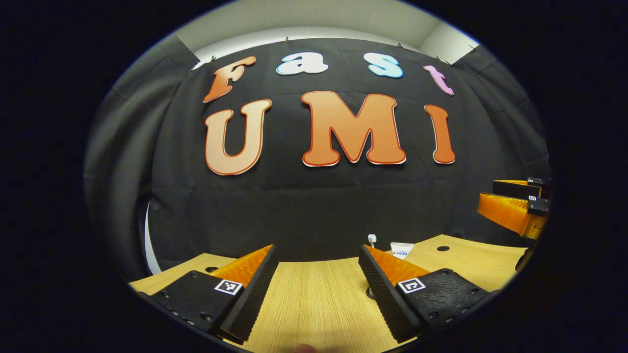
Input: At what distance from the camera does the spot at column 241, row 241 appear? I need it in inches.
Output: 17.5 in
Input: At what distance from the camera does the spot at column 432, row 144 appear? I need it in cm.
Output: 40.0 cm
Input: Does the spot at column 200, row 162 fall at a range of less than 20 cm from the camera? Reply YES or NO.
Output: NO
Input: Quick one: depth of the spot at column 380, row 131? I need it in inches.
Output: 16.5 in
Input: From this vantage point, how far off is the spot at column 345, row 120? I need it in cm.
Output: 41.8 cm
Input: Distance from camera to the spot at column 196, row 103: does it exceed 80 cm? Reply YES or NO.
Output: NO
